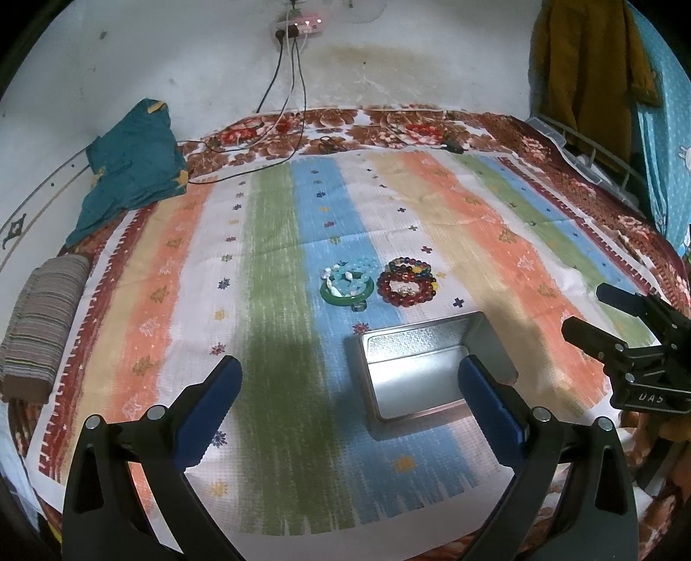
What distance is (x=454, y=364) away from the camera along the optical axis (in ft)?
0.94

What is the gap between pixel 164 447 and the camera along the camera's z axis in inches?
1.95

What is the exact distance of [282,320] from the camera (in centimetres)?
33.1

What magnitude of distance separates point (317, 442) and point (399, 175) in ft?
1.98

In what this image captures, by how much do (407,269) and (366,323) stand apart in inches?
4.51

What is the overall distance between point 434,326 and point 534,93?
1448 millimetres

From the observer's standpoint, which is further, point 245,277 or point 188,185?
point 188,185

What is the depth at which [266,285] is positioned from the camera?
375mm

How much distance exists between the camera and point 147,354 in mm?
283

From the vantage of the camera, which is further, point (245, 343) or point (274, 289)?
point (274, 289)

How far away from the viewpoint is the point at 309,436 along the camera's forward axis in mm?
231

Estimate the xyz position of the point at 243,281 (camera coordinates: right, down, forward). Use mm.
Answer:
(-161, -5, 379)

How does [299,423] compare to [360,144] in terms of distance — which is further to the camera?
[360,144]

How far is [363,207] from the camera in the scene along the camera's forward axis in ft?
1.68

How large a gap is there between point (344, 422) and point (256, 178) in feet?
2.01

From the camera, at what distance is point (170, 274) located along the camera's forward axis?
0.39m

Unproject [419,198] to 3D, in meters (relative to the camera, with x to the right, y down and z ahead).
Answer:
(0.149, -0.186, 0.538)
